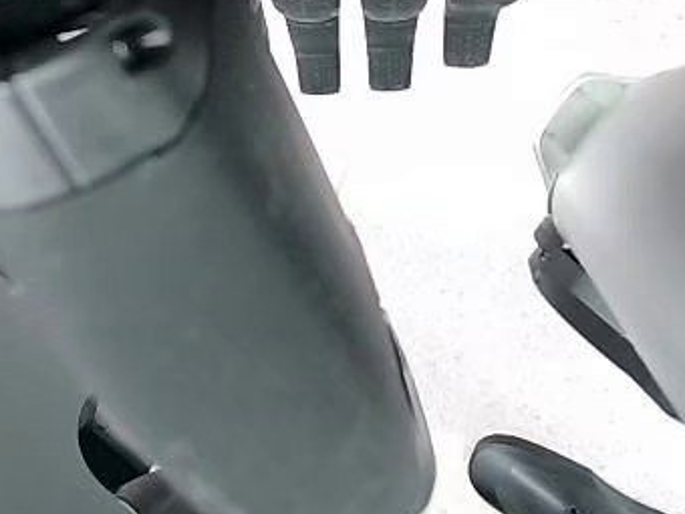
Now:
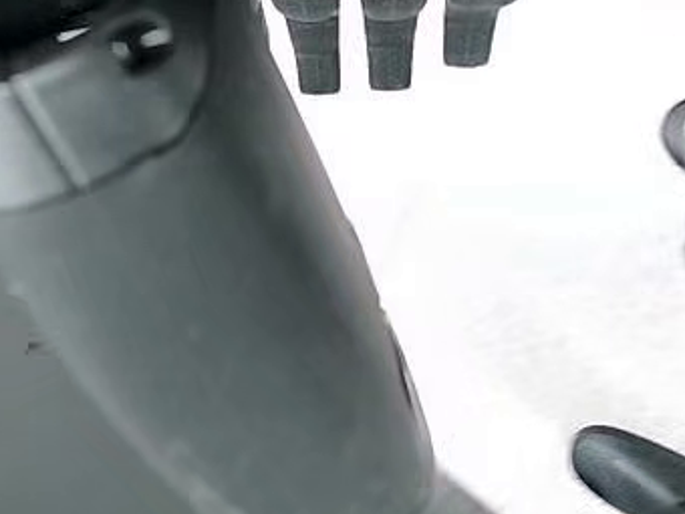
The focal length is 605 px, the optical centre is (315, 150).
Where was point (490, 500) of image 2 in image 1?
out of view
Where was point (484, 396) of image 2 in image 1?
hidden
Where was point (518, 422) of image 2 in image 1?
hidden
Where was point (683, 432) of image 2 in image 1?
[574, 439]
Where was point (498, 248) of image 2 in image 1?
[399, 265]
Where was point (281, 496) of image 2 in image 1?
on the gripper
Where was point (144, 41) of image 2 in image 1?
on the gripper
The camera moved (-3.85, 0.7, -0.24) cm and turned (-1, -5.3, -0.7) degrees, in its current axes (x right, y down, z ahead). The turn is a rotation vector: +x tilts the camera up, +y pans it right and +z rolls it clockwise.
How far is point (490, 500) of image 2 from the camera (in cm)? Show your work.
Match in image 1: out of view, so can't triangulate
Depth ~ 54.6 cm
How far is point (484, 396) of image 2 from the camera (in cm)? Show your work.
Match in image 1: hidden, so can't triangulate
Depth ~ 54.7 cm
